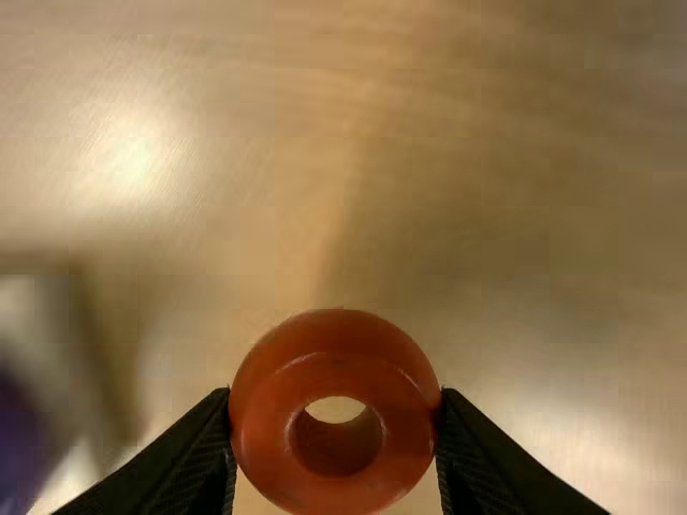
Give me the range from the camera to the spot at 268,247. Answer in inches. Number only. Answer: 4.7
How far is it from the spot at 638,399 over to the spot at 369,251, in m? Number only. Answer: 0.112
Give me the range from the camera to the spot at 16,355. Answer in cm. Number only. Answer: 13.1
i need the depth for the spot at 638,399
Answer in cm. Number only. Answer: 14.5
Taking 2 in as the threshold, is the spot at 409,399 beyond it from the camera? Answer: Yes.
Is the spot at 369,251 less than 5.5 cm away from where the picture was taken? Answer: No.
